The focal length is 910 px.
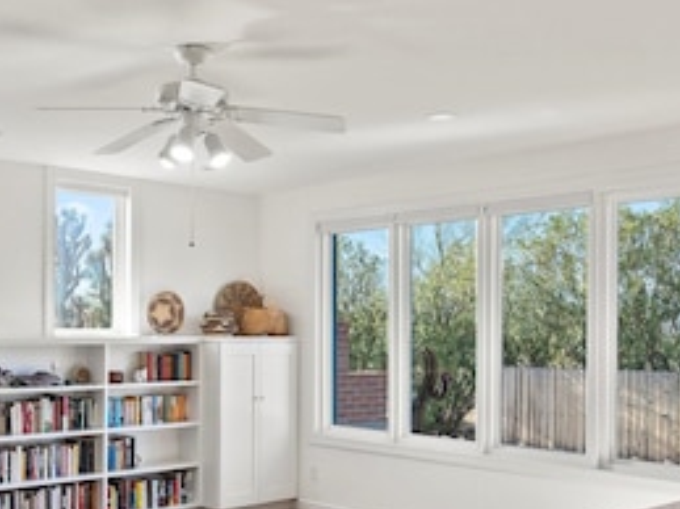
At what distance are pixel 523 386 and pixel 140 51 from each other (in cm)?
325

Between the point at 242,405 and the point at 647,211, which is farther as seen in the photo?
the point at 242,405

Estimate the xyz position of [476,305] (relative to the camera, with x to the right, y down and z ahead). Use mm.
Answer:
(897, 356, 6016)

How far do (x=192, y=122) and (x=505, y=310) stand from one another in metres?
2.84

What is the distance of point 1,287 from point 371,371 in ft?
8.75

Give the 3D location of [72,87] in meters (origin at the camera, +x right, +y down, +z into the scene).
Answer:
(-1.25, -0.76, 4.28)

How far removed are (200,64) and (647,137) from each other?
264cm

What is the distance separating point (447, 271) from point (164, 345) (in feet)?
7.05

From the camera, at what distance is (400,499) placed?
6.20 metres

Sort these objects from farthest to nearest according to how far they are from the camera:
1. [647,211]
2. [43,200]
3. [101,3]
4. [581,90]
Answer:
[43,200], [647,211], [581,90], [101,3]

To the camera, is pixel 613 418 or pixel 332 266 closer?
pixel 613 418

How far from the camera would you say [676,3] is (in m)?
3.25

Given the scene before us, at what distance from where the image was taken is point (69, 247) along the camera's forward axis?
6489 mm

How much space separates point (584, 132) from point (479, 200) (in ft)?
3.22

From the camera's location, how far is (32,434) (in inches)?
226

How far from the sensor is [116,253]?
6.74 m

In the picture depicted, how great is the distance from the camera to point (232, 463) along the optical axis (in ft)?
21.4

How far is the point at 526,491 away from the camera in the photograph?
18.0ft

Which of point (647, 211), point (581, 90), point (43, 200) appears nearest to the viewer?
point (581, 90)

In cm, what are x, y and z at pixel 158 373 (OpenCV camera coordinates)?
(-134, 89, 656)

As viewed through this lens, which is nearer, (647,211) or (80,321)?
(647,211)

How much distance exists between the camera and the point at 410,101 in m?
4.52

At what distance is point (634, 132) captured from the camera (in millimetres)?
5182
